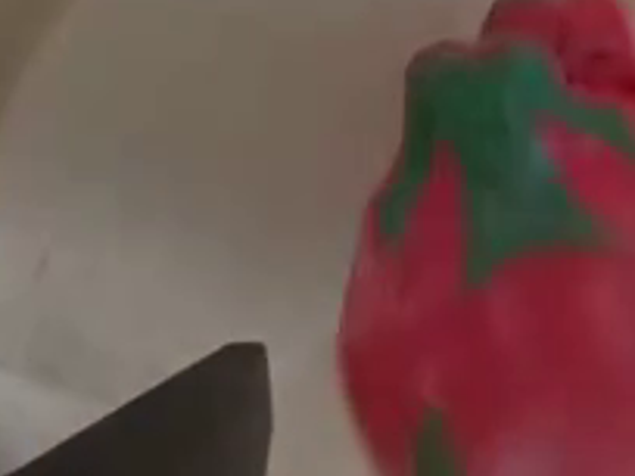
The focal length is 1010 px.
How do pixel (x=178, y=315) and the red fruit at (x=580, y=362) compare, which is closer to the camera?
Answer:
the red fruit at (x=580, y=362)
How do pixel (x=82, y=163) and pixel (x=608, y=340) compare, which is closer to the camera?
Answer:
pixel (x=608, y=340)
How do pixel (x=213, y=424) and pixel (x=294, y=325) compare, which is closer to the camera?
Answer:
pixel (x=213, y=424)
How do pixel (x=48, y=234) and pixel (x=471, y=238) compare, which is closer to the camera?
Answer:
pixel (x=471, y=238)
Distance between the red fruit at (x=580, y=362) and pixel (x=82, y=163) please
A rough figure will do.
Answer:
0.06m
